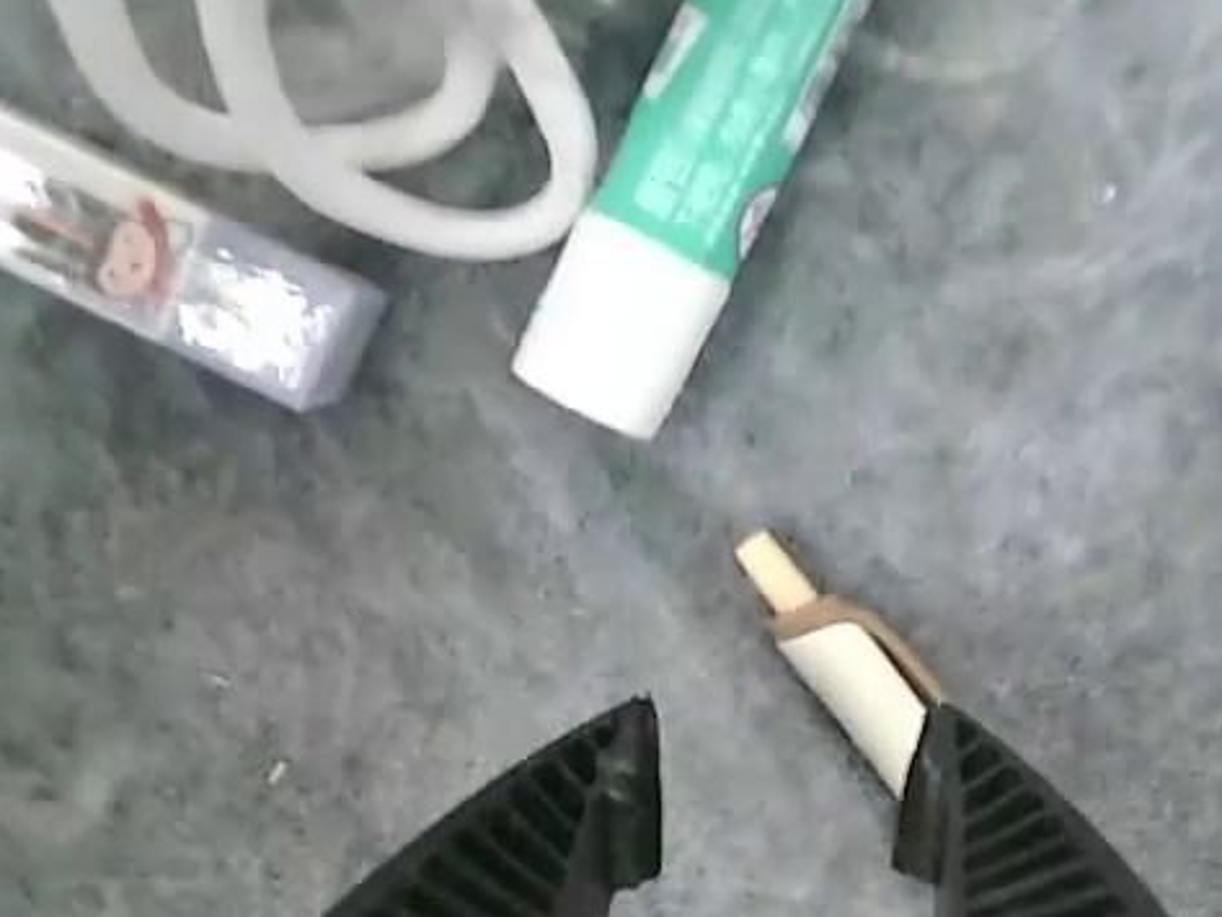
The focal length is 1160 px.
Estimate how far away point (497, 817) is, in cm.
10.8
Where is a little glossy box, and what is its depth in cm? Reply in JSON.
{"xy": [143, 244], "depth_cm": 13.9}
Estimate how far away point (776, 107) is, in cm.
13.4
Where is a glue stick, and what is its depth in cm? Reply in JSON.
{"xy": [696, 166], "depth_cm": 13.4}
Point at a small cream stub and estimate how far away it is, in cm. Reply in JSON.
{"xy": [835, 654], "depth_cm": 15.4}
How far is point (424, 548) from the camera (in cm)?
15.7
